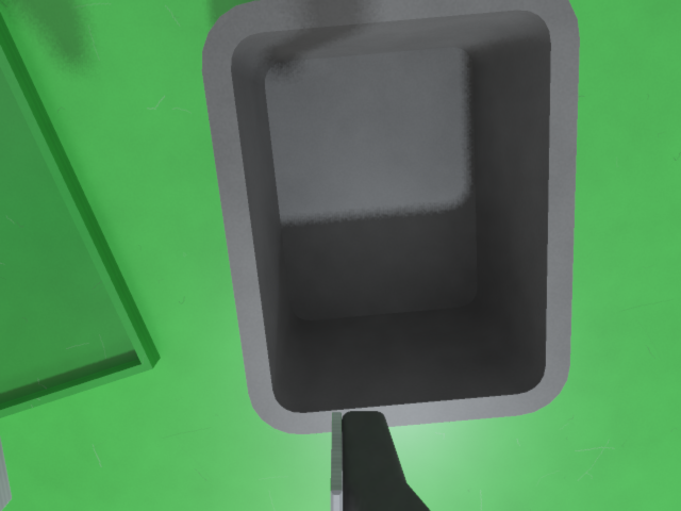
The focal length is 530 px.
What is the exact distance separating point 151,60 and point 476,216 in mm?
155

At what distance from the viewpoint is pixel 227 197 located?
154mm

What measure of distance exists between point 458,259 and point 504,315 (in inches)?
1.69

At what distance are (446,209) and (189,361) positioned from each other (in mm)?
142

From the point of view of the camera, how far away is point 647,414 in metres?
0.27

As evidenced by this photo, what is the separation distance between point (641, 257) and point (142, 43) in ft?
0.80

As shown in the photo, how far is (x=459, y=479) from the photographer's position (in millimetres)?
279

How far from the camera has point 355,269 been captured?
9.65 inches

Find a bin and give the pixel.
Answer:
(397,203)

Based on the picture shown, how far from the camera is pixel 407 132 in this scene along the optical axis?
230 millimetres

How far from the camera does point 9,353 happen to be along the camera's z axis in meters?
0.25

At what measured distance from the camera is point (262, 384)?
17.0 cm

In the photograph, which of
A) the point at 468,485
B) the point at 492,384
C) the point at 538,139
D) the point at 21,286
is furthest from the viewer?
the point at 468,485

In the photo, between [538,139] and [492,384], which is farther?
[492,384]

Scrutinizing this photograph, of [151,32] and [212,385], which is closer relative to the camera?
[151,32]

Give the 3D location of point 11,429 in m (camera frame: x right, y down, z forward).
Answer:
(-0.165, 0.087, 0.265)

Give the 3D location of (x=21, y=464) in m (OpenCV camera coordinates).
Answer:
(-0.162, 0.107, 0.271)

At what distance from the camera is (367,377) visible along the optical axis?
19.2cm
